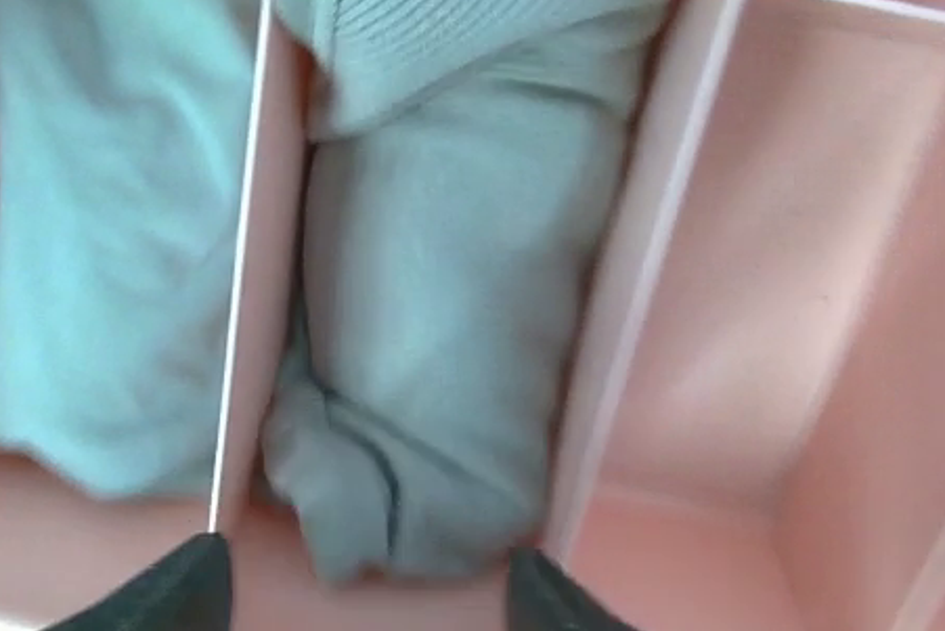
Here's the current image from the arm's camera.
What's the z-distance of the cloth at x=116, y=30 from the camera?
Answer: ~0.144 meters
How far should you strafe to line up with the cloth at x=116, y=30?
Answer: left 0.040 meters
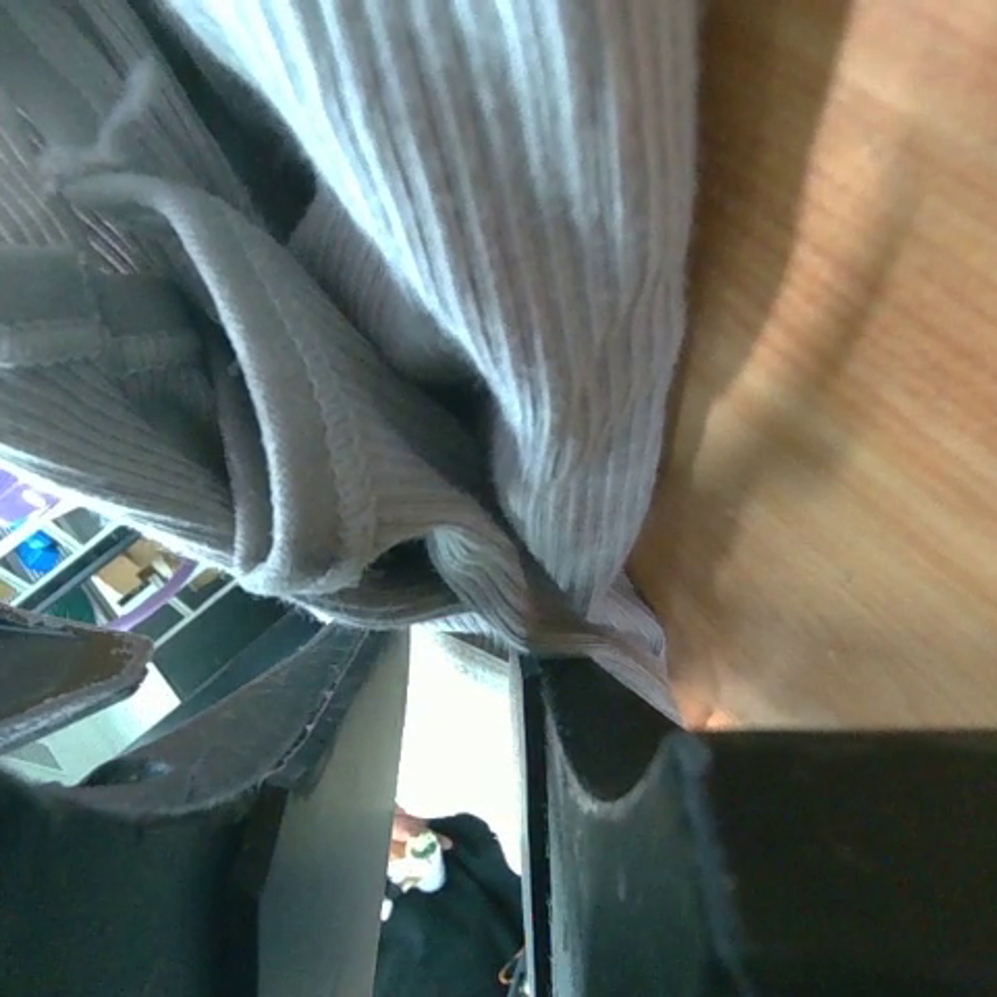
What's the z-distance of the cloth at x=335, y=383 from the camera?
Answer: ~0.078 meters
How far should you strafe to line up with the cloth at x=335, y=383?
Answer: left 0.008 meters
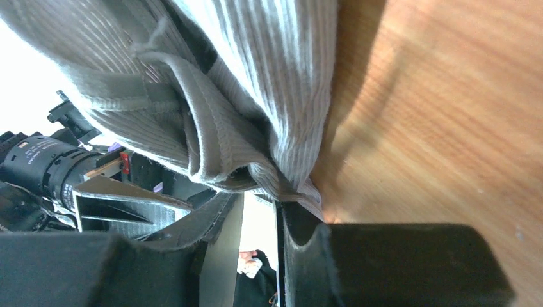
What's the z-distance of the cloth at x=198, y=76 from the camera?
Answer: ~0.078 meters
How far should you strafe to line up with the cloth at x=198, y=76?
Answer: left 0.014 meters
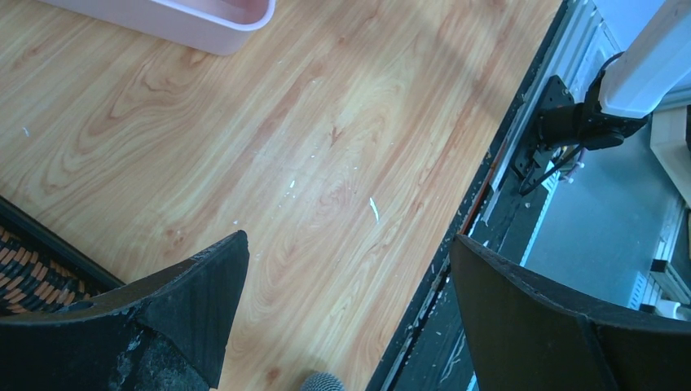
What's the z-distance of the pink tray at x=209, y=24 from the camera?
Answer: ~0.277 meters
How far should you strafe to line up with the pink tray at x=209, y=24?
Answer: left 0.112 meters
